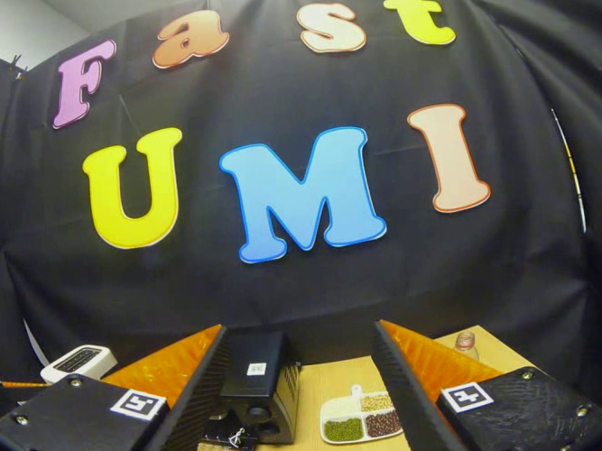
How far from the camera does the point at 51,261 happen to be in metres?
0.590

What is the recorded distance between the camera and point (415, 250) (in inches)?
24.22

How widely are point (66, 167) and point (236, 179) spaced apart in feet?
1.701

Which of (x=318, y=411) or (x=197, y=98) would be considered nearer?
(x=318, y=411)

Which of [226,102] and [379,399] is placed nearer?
[379,399]

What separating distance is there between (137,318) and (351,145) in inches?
28.54

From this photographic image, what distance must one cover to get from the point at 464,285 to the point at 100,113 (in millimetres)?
1083

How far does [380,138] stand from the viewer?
1.958 ft

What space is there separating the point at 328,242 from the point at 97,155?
0.640 metres

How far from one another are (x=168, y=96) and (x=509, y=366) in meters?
1.075

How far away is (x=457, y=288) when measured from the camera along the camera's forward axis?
62.7 centimetres

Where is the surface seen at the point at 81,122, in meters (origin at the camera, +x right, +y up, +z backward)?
(-0.617, 0.320, -0.589)

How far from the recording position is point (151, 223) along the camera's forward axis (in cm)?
61.8

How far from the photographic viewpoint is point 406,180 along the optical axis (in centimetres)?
60.4

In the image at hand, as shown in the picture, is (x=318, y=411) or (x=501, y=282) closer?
(x=318, y=411)

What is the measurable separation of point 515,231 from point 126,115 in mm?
1061

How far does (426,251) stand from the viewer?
0.614 m

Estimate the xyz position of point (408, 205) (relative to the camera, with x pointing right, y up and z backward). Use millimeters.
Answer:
(238, 49, -607)

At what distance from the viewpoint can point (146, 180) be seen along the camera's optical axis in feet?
2.024

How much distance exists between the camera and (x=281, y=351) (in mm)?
484

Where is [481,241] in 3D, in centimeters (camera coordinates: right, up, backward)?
(43.8, -5.0, -60.4)
